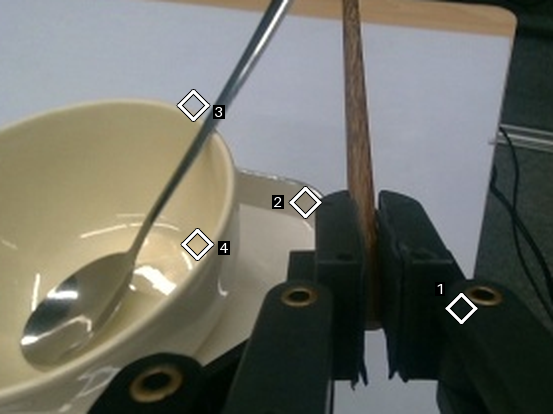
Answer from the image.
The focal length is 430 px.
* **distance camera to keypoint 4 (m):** 0.20
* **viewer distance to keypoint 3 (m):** 0.30
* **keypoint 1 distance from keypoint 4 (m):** 0.15
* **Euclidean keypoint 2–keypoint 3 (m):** 0.13
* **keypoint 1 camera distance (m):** 0.07
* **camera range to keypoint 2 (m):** 0.21
